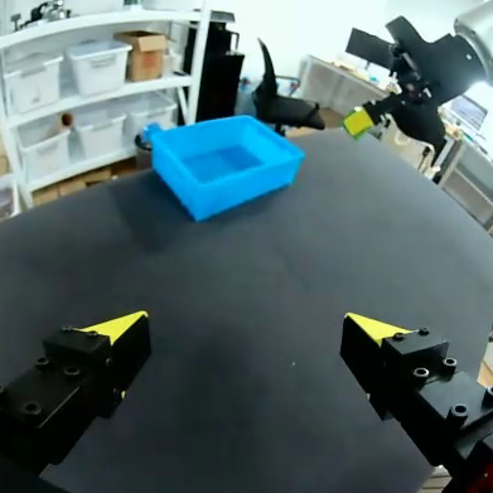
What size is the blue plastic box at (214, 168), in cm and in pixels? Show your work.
Physical size ≈ 25.0 cm
Opposite edges: (159, 174), (301, 159)
Apparent size = √((301 - 159)² + (174 - 159)²) = 143 px
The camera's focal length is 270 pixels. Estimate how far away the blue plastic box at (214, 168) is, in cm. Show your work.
Depth = focal length · physical size / apparent size = 270 · 25.0 / 143 = 47.2 cm
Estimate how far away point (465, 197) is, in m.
2.24
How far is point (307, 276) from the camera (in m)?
0.37
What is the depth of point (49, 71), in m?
0.82
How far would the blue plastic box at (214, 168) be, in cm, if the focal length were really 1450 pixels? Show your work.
Depth = focal length · physical size / apparent size = 1450 · 25.0 / 143 = 253.5 cm
